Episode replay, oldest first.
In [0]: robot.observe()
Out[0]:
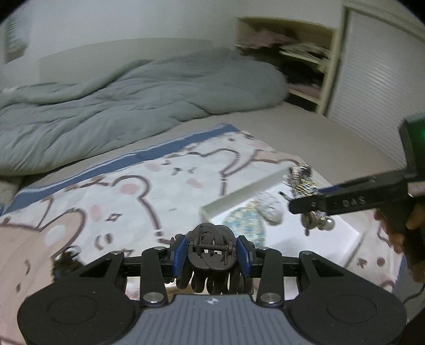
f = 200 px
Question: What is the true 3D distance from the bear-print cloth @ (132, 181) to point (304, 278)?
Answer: about 19.3 inches

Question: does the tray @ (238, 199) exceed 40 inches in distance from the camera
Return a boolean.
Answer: false

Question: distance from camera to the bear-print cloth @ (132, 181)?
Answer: about 19.3 inches

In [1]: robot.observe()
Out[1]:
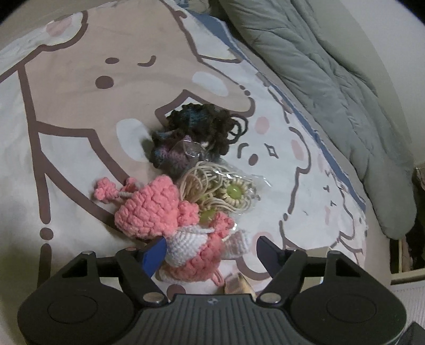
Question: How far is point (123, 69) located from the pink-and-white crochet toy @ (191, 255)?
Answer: about 9.8 inches

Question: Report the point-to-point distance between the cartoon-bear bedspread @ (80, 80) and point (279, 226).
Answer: about 13.9 inches

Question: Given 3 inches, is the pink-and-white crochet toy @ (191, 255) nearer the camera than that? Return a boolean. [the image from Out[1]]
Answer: false

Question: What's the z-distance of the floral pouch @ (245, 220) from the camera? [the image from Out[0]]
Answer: about 15.2 inches

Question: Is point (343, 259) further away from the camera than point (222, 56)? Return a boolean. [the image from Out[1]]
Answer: false

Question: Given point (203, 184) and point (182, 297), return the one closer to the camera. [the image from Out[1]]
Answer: point (182, 297)

